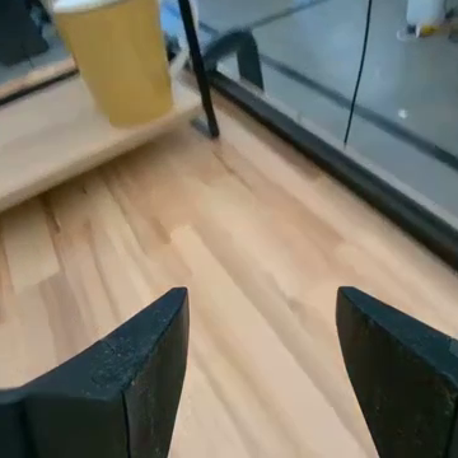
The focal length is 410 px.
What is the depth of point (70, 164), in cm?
39.7
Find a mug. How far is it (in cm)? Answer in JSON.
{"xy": [111, 32], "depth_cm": 35.4}
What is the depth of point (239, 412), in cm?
25.2
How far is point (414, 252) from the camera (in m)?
0.31
